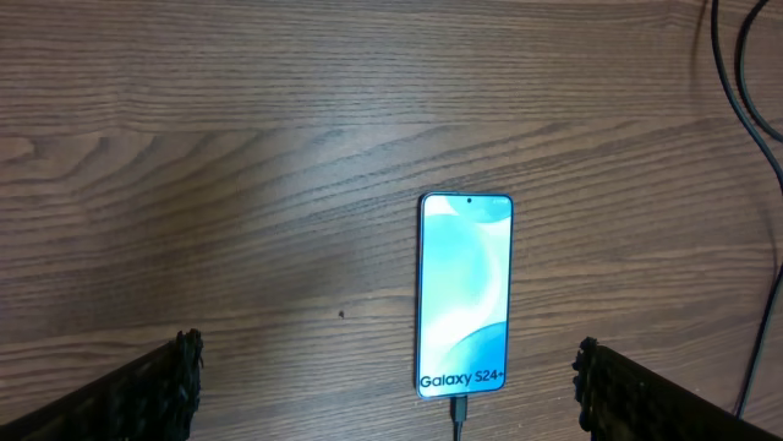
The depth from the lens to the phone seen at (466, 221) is 0.30 m.
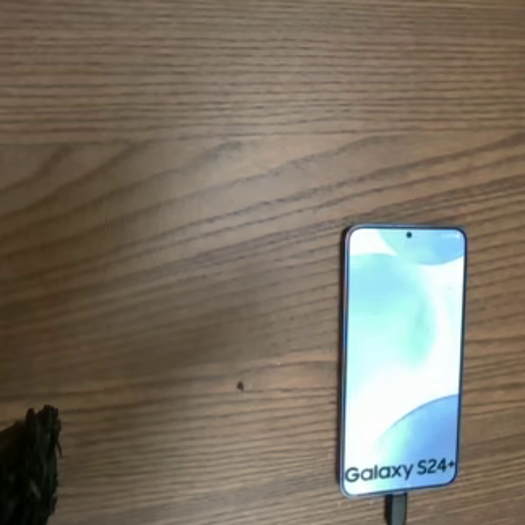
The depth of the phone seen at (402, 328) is 0.31 m.
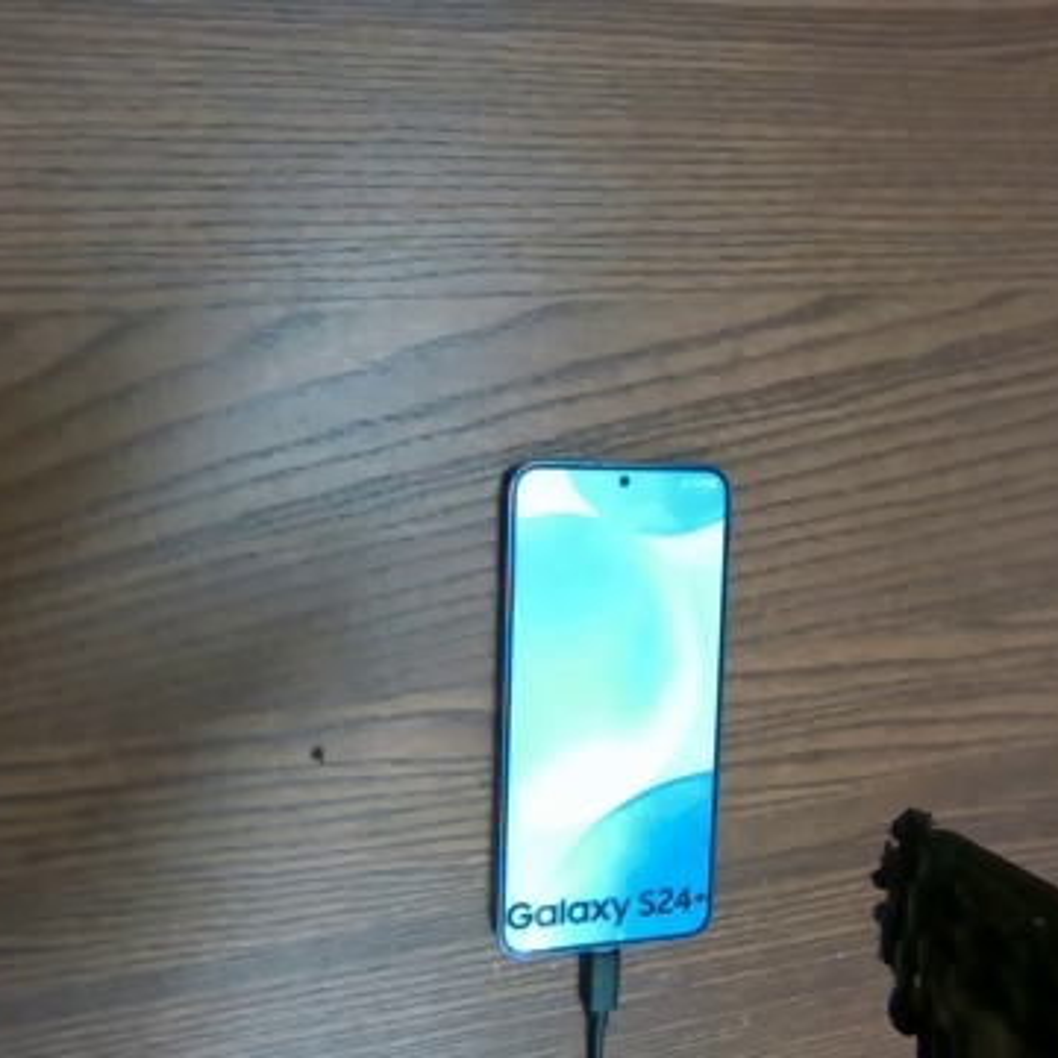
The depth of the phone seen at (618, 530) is 0.30 m.
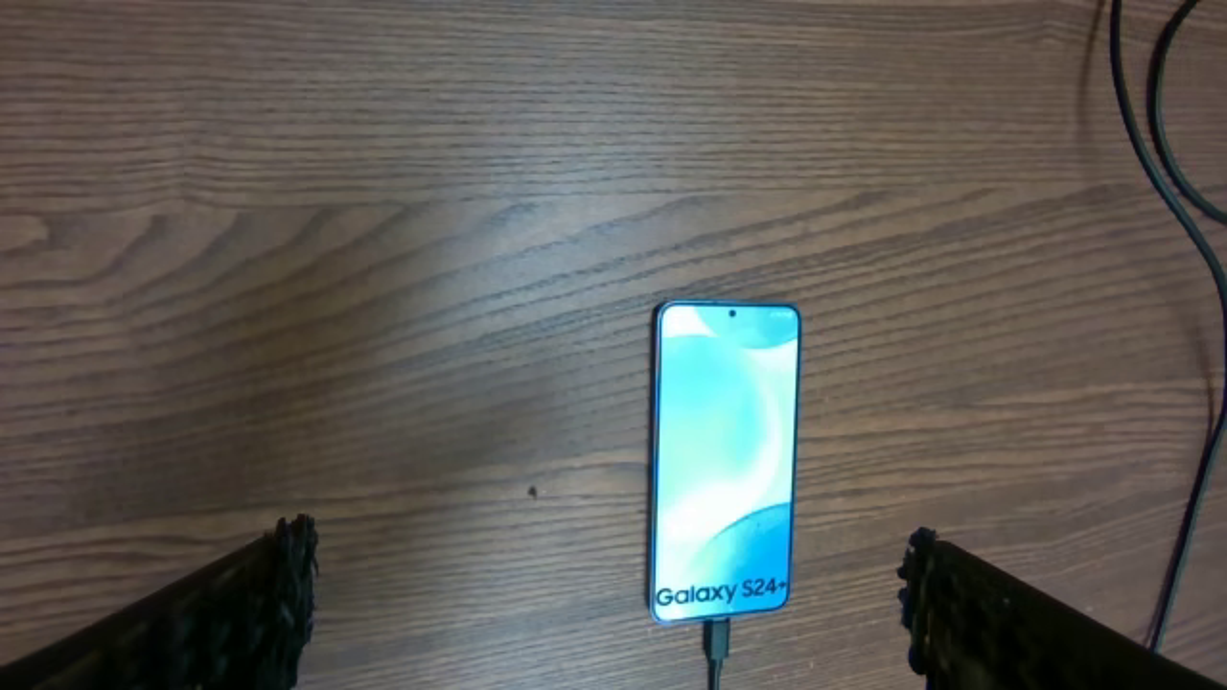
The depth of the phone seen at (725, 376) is 0.30 m.
